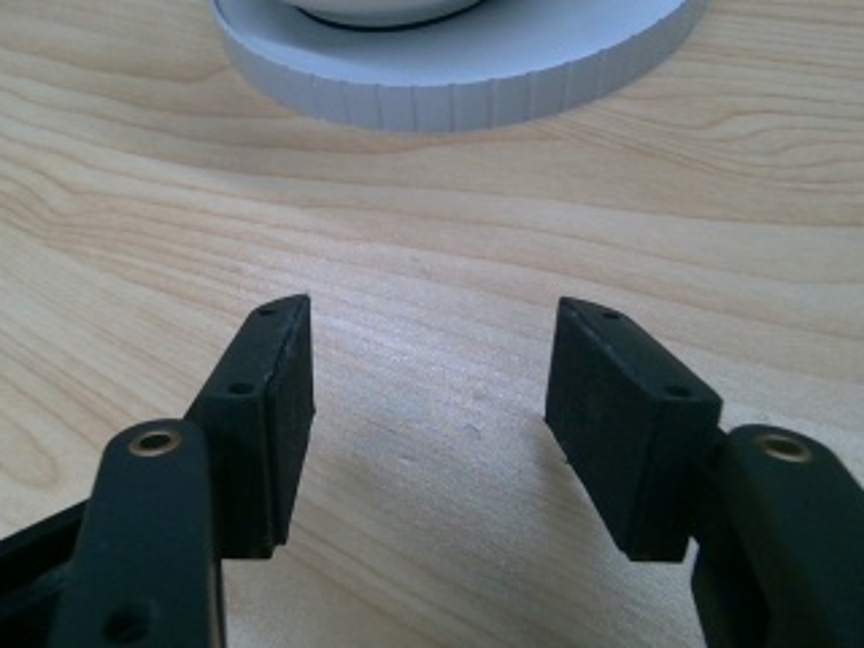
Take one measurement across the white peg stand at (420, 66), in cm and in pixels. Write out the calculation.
Physical size ≈ 12.4 cm
Edge pixels: (236, 66), (654, 66)
Size in pixels = 654 − 236 = 418 px
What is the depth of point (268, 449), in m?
0.073
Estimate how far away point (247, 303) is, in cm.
14.1
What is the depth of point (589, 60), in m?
0.152
